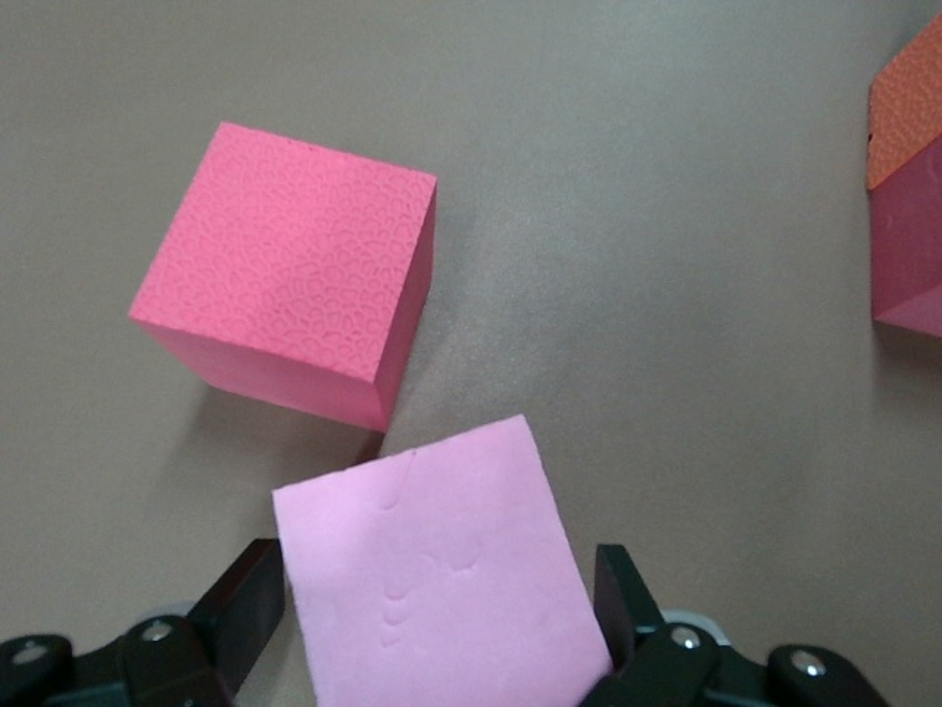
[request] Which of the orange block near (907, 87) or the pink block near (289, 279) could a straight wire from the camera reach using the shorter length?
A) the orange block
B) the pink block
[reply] B
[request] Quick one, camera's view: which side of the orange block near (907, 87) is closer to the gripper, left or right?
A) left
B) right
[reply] A
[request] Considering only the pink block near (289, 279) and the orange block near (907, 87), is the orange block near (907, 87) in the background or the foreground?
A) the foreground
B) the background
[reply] B
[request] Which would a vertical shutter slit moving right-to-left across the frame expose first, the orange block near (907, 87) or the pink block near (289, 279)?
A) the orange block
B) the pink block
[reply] A
